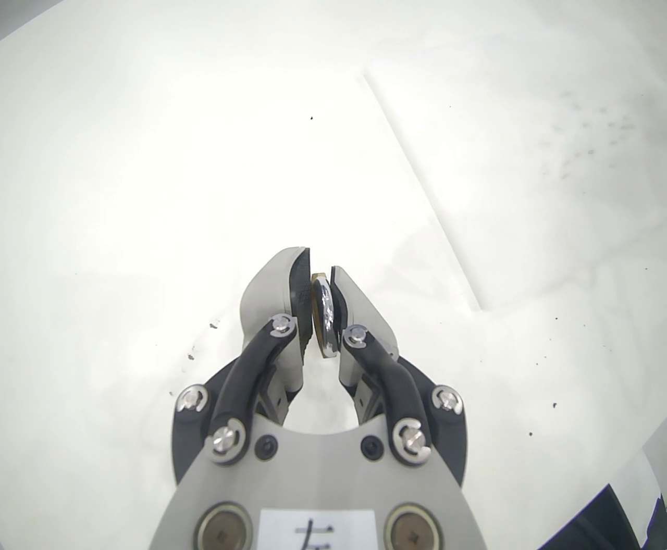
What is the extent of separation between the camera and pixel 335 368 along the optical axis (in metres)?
0.16

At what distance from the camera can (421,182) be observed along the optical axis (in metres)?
0.18

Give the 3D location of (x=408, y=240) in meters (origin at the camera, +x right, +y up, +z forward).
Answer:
(0.058, 0.024, 0.172)

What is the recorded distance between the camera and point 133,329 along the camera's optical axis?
15.8 centimetres

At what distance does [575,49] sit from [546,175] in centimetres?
14.7

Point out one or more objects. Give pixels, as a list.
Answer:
- small brass-and-silver lock [325,315]

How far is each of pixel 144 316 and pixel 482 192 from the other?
0.25 m

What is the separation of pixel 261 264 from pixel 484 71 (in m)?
0.23

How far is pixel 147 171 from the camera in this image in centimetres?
16.9

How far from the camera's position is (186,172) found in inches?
6.70

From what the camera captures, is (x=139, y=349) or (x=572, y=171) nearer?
(x=139, y=349)

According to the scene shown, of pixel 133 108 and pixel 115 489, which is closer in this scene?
pixel 115 489

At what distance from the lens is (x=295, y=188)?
17.2 centimetres

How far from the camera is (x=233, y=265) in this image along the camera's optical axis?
0.542ft

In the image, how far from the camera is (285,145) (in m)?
0.17

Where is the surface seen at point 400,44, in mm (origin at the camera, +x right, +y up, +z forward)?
(60, 184, 188)

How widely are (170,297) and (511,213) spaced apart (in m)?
0.24
